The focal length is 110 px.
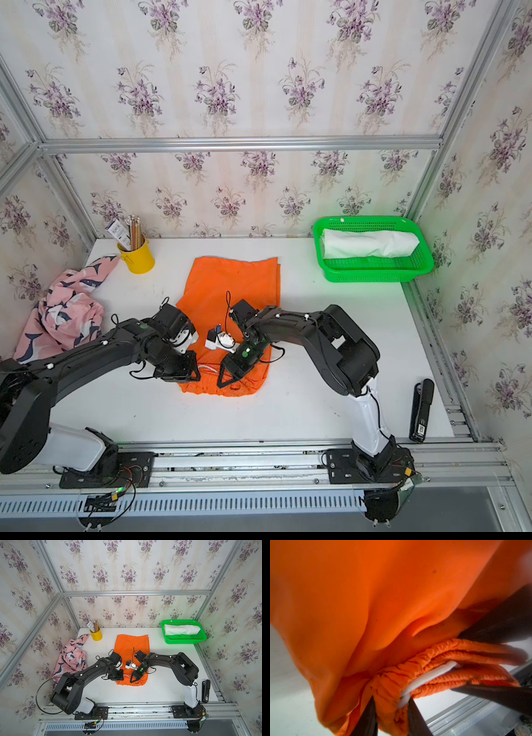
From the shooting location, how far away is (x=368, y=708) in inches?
2.90

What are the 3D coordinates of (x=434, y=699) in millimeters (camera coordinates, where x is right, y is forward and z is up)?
(55, 189, -96)

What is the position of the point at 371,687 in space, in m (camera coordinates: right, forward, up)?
(-0.023, 0.086, -0.037)

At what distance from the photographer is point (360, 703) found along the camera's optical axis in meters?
0.088

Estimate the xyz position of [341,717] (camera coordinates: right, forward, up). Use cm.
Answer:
(-4.6, 8.3, -5.8)

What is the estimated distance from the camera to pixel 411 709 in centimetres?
7.5

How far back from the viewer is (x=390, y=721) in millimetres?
77

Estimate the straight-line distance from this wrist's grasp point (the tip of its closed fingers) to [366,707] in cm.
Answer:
2.6

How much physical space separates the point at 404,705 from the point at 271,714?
0.374 feet

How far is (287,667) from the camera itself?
0.078m

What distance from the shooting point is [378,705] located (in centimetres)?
7.8

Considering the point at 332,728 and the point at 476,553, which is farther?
the point at 332,728

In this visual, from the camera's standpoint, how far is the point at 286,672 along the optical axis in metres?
0.079

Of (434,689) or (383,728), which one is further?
(434,689)

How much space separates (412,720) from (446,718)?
0.722ft

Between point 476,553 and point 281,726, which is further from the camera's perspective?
point 281,726

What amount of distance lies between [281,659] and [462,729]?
1.301 ft

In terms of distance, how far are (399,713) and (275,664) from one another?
97 millimetres

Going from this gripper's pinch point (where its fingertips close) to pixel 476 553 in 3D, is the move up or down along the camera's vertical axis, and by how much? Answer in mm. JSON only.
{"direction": "up", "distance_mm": 92}

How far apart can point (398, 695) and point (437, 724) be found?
21.1 cm

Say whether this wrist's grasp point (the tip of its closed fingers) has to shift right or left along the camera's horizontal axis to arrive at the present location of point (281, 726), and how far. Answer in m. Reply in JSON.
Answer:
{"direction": "left", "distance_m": 0.103}

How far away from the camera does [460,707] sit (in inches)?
9.66

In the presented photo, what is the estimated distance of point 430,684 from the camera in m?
0.098

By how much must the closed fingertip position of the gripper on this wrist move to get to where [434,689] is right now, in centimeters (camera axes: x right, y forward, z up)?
(3.6, 0.2, 0.7)
